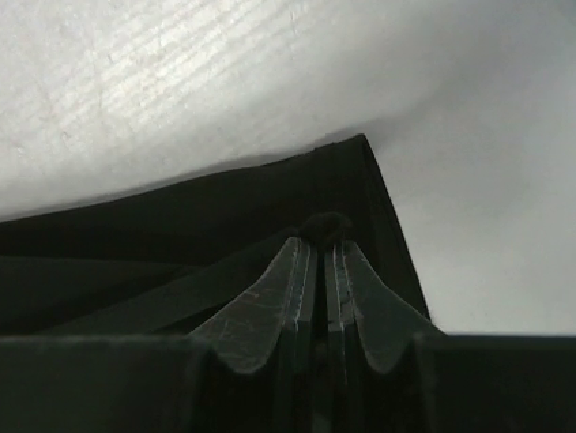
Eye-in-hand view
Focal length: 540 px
Seen from the camera, the spot at <120, 251> lies at a depth of 229 millimetres.
From where the picture was taken, the spot at <245, 209> is about 214 millimetres away.
The camera is separated from the spot at <518, 277> by 220 millimetres.
Measured point to point, the spot at <245, 209> and the spot at <225, 6> are 77 millimetres apart.
Taking depth into account, the spot at <386, 127> and the spot at <296, 194> are 43 millimetres apart.
The z-distance from the camera to the spot at <225, 6> is 188 millimetres.
Seen from the camera, the spot at <296, 194> lies at a depth of 210 millimetres.
